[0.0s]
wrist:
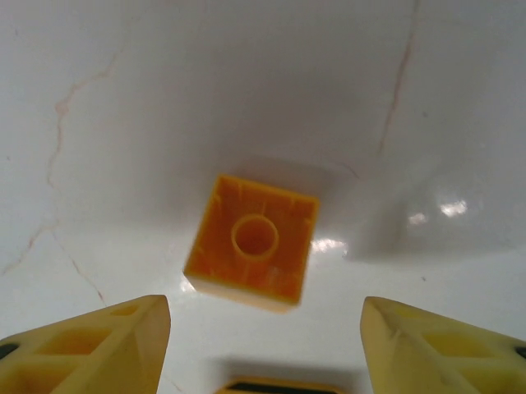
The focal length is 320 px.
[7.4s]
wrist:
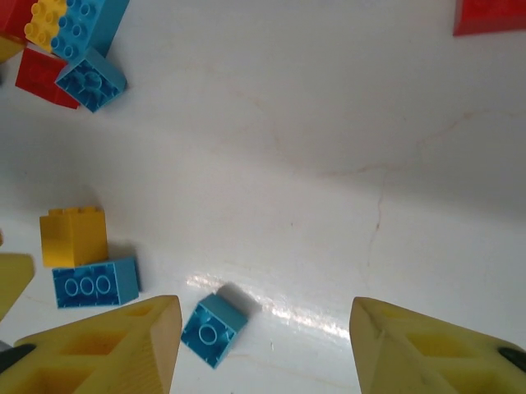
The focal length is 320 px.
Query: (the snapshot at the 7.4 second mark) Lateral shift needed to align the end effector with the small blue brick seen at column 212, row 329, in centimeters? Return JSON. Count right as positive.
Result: {"right_cm": -3.4}
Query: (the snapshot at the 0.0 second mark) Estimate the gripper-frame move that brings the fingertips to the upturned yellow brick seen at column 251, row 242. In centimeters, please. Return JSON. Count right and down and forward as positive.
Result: {"right_cm": -0.4, "down_cm": -1.9, "forward_cm": 0.8}
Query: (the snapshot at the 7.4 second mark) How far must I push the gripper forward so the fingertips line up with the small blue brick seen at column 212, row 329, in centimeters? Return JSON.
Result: {"answer_cm": 7.9}
